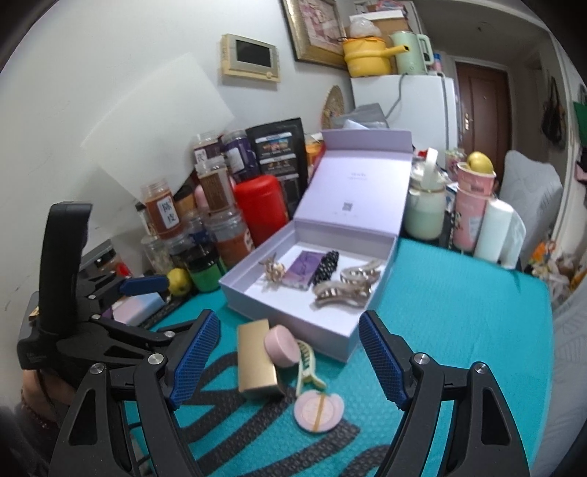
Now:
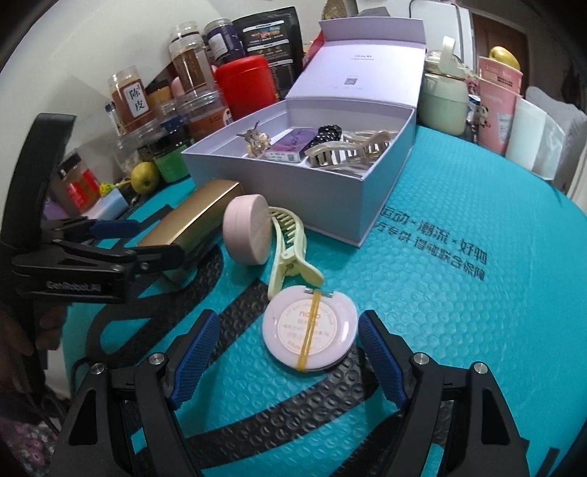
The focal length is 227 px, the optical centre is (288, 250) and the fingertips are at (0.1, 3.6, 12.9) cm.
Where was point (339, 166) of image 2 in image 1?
[337, 297]
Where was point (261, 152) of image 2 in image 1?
[278, 279]
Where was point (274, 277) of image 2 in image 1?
[299, 385]
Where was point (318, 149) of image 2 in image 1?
[322, 288]
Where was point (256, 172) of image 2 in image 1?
[277, 307]
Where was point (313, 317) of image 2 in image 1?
[320, 407]
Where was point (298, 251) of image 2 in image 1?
[311, 371]
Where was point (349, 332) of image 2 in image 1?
[339, 414]
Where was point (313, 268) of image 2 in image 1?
[320, 381]
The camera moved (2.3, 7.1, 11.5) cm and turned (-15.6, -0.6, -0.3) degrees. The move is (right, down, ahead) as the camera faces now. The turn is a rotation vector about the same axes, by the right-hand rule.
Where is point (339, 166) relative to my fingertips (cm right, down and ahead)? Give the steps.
In image 1: (337, 297)
Lens distortion: too large to triangulate
Depth by eye ≈ 22.7 cm
Right of the camera ≈ 5.4 cm
Down from the camera ≈ -9.1 cm
Offset = (right, down, depth) - fingertips = (5.4, -9.1, 22.7) - (0.1, 3.6, 12.9) = (5.3, -12.7, 9.8) cm
Between the fingers? no
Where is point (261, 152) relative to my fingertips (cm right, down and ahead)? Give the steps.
In image 1: (278, 279)
Lens distortion: too large to triangulate
Depth by eye ≈ 27.4 cm
Right of the camera ≈ -3.5 cm
Down from the camera ≈ -12.8 cm
Offset = (right, down, depth) - fingertips = (-3.5, -12.8, 27.4) - (0.1, 3.6, 12.9) = (-3.6, -16.4, 14.5) cm
Between the fingers? no
